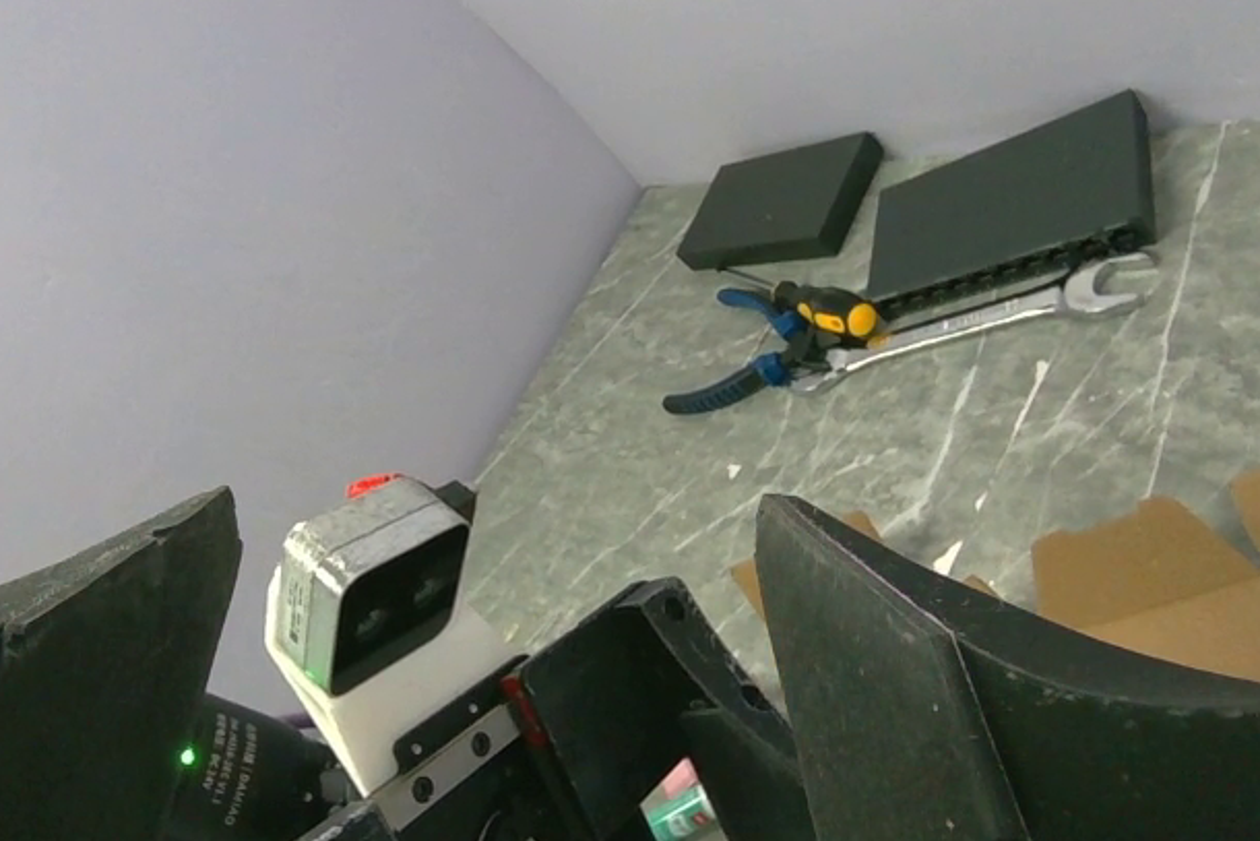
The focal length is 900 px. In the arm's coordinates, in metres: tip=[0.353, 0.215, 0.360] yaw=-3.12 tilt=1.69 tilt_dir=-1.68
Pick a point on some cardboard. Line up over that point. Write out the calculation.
Cardboard: at (1145, 583)
Where the gripper would land: below the image
Error right in the image ≈ 0.050 m
Error up in the image ≈ 0.139 m
Image right, in the arm's axes = (cos(yaw), sin(yaw)) = (cos(-3.12), sin(-3.12)) = (-1.000, -0.022)
Image up, in the arm's axes = (-sin(yaw), cos(yaw)) = (0.022, -1.000)
Move = error right * image right + error up * image up = 0.050 * (-1.000, -0.022) + 0.139 * (0.022, -1.000) = (-0.047, -0.140) m
Target = tip + move = (0.353, 0.215) + (-0.047, -0.140) = (0.306, 0.075) m
Length of the move = sqrt((-0.047)^2 + (-0.140)^2) = 0.148 m
Lined up before the move (within 0.02 m)? 0.148 >= 0.02, so no
